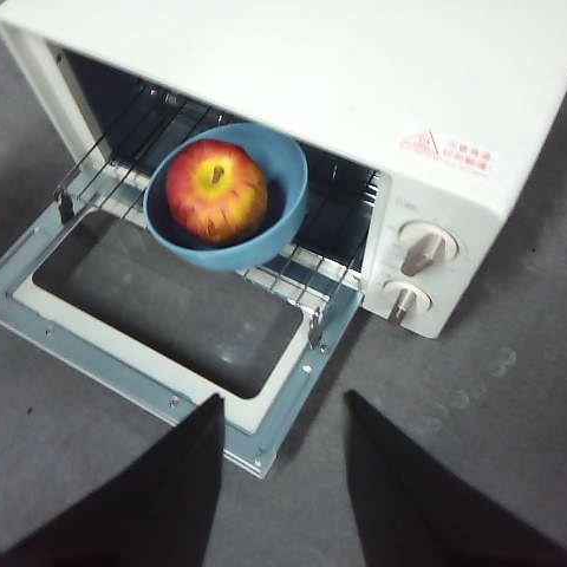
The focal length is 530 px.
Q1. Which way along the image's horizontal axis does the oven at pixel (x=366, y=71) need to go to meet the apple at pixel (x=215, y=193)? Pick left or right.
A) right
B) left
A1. B)

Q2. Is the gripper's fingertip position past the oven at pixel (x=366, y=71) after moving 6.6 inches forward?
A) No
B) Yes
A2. A)

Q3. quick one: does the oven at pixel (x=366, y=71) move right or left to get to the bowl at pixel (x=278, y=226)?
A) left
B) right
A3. A)

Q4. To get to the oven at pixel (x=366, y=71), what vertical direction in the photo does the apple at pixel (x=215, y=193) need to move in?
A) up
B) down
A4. A)

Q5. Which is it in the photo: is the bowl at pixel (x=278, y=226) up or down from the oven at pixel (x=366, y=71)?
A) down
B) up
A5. A)

